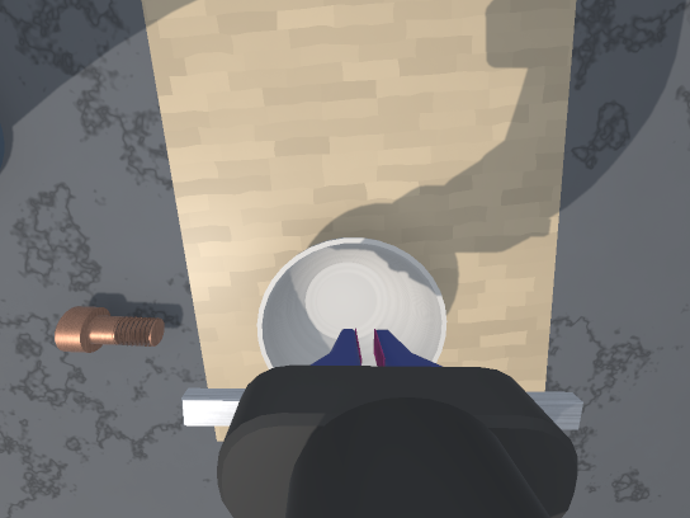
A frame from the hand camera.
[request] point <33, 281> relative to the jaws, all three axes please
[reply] Left 0.235 meters, then up 0.004 meters, then forward 0.077 meters
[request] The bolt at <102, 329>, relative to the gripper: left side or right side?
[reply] Left
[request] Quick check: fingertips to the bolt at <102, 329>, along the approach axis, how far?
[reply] 0.055 meters
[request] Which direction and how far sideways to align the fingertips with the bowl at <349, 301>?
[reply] Left 0.002 meters
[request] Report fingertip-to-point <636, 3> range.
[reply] 0.272 meters
